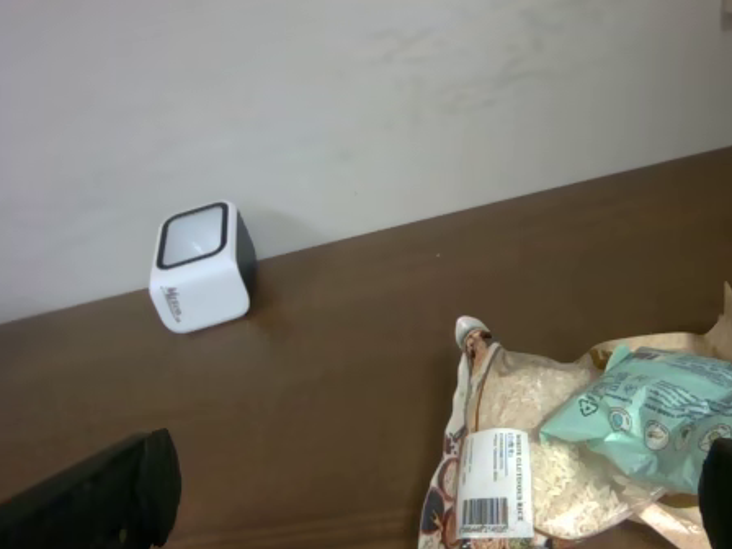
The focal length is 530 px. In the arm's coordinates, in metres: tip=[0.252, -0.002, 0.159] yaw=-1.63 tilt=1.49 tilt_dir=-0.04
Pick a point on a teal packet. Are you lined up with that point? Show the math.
Teal packet: at (670, 399)
Spot straight below the gripper: below the picture
Gap right in the picture ≈ 0.081 m
Gap up in the picture ≈ 0.107 m
Picture right, in the arm's axes = (cos(yaw), sin(yaw)) = (cos(-1.63), sin(-1.63)) = (-0.059, -0.998)
Picture up, in the arm's axes = (-sin(yaw), cos(yaw)) = (0.998, -0.059)
Move = gap right × picture right + gap up × picture up = 0.081 × (-0.059, -0.998) + 0.107 × (0.998, -0.059) = (0.102, -0.087) m
New position = tip + move = (0.252, -0.002) + (0.102, -0.087) = (0.354, -0.089) m
Length of the move = √(0.102² + (-0.087)²) = 0.134 m
Lined up (within 0.02 m)? 0.134 ≥ 0.02, so no
